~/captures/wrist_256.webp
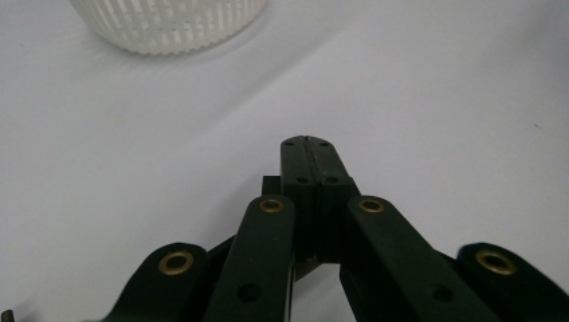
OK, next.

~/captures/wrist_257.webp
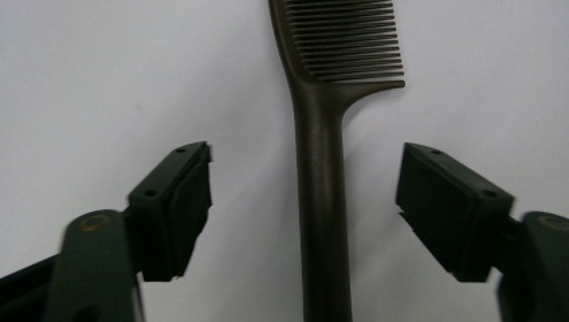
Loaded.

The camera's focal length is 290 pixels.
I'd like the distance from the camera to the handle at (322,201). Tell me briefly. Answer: The scene depth at the handle at (322,201) is 9.9 cm.
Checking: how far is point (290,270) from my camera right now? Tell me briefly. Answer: Looking through the camera, point (290,270) is about 13.0 cm away.
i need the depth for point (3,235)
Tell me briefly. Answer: The scene depth at point (3,235) is 14.9 cm.
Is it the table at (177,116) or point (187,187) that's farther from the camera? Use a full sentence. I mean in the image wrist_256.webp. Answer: Of the two, the table at (177,116) and point (187,187), the farther is the table at (177,116).
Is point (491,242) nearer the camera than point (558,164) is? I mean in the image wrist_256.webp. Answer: Yes
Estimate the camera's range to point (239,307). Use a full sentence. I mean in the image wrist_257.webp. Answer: Relative to the camera, point (239,307) sits at a depth of 13.3 cm.
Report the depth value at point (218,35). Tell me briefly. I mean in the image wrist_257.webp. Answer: The photo places point (218,35) at a depth of 13.4 cm.
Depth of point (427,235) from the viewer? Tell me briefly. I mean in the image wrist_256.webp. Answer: Point (427,235) has a depth from the camera of 13.1 cm.
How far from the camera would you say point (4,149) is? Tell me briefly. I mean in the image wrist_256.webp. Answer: Point (4,149) is at a depth of 13.9 cm.
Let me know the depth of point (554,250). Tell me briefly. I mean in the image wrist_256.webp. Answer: The range from the camera to point (554,250) is 13.2 cm.
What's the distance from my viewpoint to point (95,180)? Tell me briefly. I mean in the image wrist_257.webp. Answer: Point (95,180) is at a depth of 14.2 cm.
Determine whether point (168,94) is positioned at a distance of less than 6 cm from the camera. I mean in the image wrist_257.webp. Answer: No
